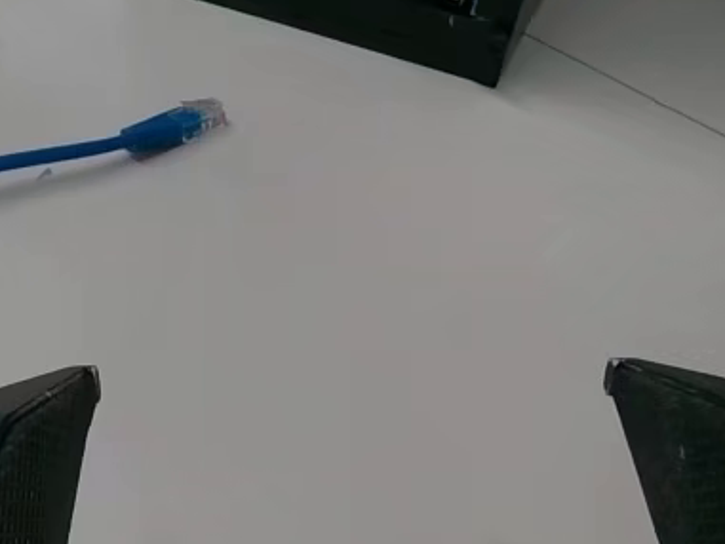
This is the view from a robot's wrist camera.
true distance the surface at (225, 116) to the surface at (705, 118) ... 196 mm
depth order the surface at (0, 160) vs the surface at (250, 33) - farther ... the surface at (250, 33)
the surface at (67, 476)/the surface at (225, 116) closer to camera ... the surface at (67, 476)
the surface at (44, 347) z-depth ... 196 mm
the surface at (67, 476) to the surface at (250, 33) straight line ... 277 mm
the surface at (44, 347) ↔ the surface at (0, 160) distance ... 73 mm
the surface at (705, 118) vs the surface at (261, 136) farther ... the surface at (705, 118)
